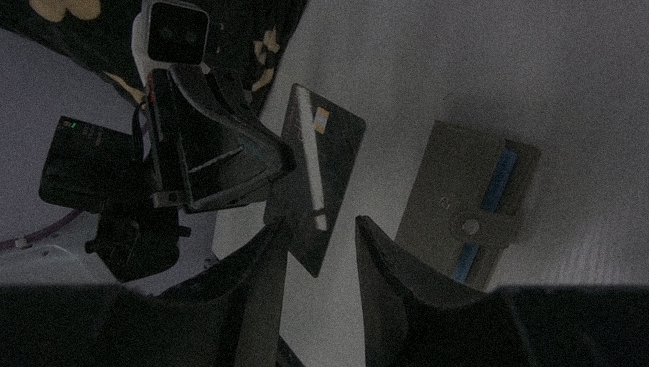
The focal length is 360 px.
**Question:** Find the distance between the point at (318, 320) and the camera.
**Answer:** Roughly 15.9 inches from the viewpoint.

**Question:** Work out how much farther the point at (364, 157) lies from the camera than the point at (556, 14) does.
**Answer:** Around 5.8 inches, I think.

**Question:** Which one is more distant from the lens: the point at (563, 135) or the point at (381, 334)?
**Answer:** The point at (563, 135), by depth.

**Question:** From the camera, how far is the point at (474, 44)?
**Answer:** Its depth is about 10.5 inches.

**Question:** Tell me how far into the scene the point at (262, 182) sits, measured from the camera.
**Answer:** It's roughly 7.8 inches from the lens.

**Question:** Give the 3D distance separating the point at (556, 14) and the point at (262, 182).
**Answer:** Best guess: 8.2 inches.

